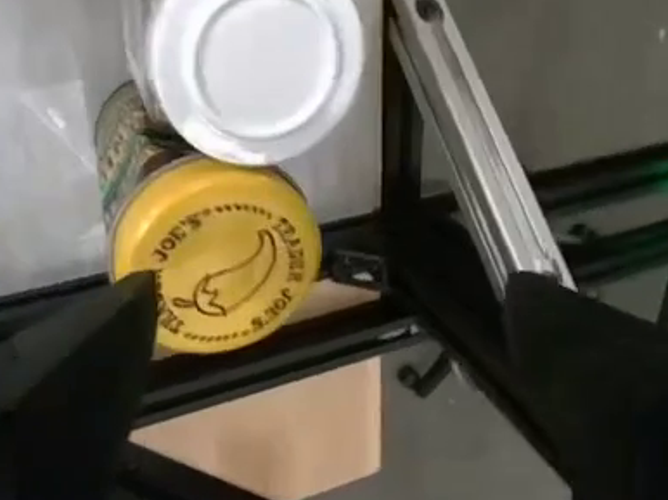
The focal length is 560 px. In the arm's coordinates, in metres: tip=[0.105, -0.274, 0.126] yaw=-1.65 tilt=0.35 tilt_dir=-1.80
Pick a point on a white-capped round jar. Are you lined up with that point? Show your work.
White-capped round jar: at (256, 51)
Spot straight below the gripper: (282, 231)
Error right in the picture: about -0.004 m
Error up in the picture: about 0.043 m
Picture right, in the arm's axes = (cos(yaw), sin(yaw)) = (cos(-1.65), sin(-1.65)) = (-0.079, -0.997)
Picture up, in the arm's axes = (-sin(yaw), cos(yaw)) = (0.997, -0.079)
Move = error right * picture right + error up * picture up = -0.004 * (-0.079, -0.997) + 0.043 * (0.997, -0.079) = (0.043, 0.001) m
New position = tip + move = (0.105, -0.274) + (0.043, 0.001) = (0.148, -0.273) m
Distance to move = sqrt(0.043^2 + 0.001^2) = 0.043 m
Lined up (within 0.02 m)? 0.043 >= 0.02, so no
